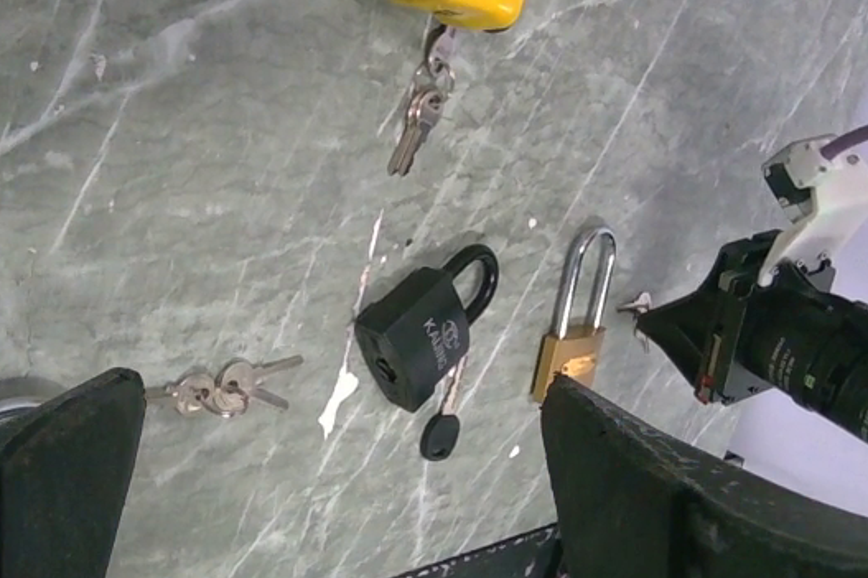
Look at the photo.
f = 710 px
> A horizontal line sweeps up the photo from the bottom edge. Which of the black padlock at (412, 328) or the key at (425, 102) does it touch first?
the black padlock
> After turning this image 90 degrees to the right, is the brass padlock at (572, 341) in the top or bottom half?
bottom
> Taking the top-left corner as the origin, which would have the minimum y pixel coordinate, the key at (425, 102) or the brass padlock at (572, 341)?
the key
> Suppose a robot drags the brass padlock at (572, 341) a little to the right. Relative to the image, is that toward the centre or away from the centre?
away from the centre
